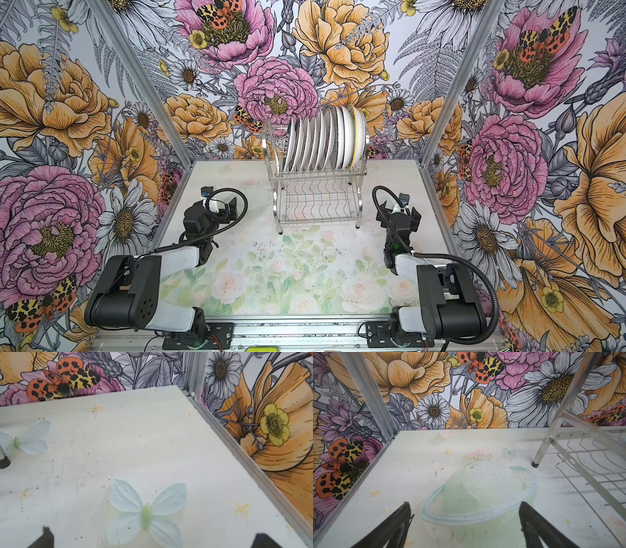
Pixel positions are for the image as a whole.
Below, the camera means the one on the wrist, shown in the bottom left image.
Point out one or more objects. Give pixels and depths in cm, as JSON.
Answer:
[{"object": "printed pale butterfly", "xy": [147, 516], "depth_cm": 25.6}]

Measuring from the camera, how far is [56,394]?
0.44 metres

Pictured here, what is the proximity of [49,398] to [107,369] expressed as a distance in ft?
0.47

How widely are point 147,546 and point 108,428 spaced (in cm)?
20.1

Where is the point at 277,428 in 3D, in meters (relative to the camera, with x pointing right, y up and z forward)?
(0.198, 0.033, 0.334)

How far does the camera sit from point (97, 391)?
0.47 metres

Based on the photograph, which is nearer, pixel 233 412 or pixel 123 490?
pixel 123 490

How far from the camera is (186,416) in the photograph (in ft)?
1.32

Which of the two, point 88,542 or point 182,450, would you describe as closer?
point 88,542

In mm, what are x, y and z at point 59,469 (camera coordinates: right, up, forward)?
(-140, -25, 293)

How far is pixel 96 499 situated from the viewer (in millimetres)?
266

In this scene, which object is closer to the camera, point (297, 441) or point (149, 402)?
point (297, 441)

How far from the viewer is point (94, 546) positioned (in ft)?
0.75

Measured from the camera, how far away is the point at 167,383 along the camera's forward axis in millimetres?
522

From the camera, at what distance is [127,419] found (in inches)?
15.17

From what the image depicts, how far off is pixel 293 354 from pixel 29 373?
46.8 cm

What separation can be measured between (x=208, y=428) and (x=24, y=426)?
1.088 feet
